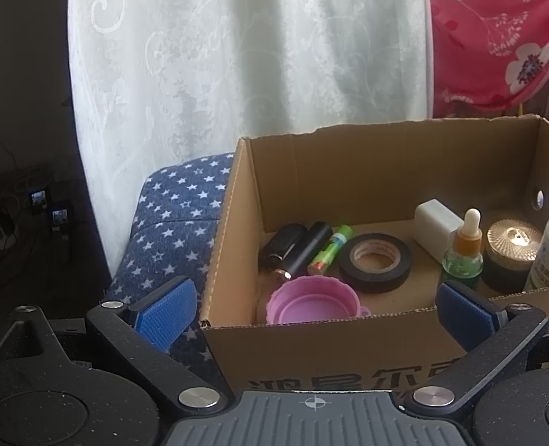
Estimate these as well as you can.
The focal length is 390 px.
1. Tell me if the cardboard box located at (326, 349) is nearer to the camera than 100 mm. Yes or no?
No.
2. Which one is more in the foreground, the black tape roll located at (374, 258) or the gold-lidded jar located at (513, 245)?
The gold-lidded jar, by the look of it.
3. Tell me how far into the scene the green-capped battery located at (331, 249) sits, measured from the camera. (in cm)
It's roughly 37.2 cm from the lens.
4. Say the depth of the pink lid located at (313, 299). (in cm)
Approximately 32.8 cm.
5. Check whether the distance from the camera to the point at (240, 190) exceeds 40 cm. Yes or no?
No.
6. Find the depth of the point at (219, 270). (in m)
Depth: 0.229 m.
